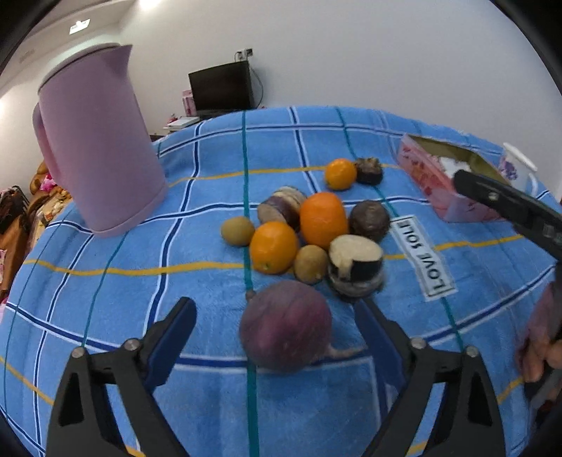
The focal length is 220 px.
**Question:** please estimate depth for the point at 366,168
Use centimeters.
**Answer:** 23.5 centimeters

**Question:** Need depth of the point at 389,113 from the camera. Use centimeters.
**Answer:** 30.5 centimeters

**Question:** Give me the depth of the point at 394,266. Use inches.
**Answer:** 6.2 inches

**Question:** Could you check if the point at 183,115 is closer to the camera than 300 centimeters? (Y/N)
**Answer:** Y

